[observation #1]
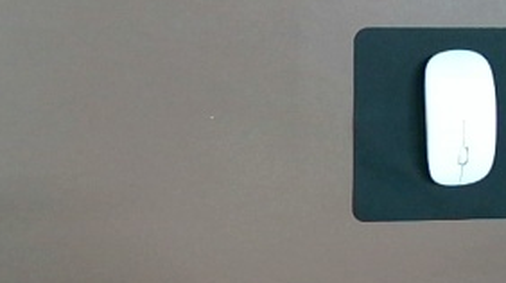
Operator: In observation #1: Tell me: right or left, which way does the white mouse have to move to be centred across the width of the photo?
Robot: left
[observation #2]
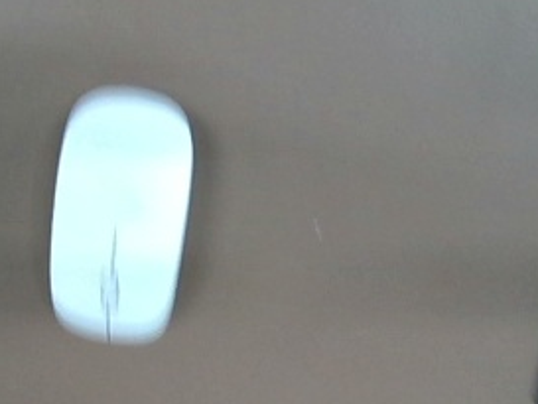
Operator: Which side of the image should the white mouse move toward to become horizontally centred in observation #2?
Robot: right
